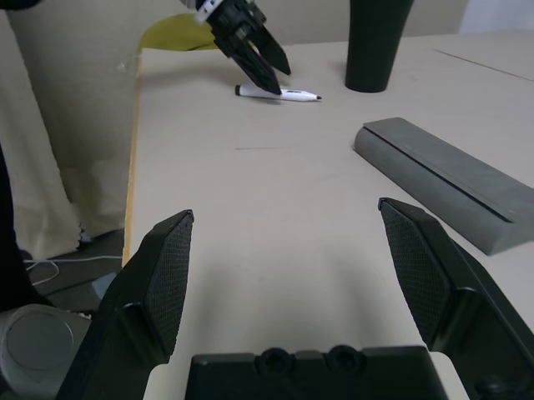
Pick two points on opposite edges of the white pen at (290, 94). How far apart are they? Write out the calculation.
Real span ≈ 11.3 cm
Edge pixels: (235, 89), (321, 97)
Span in pixels = √((321 − 235)² + (97 − 89)²) = 86 px
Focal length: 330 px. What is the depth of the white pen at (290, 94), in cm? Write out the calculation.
Depth = focal length × real span ÷ span in pixels = 330 × 11.3 ÷ 86 = 43.4 cm
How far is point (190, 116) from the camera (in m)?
0.380
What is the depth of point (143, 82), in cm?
47.5
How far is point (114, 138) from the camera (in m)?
1.129
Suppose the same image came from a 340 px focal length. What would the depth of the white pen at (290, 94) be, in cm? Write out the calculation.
Depth = focal length × real span ÷ span in pixels = 340 × 11.3 ÷ 86 = 44.7 cm
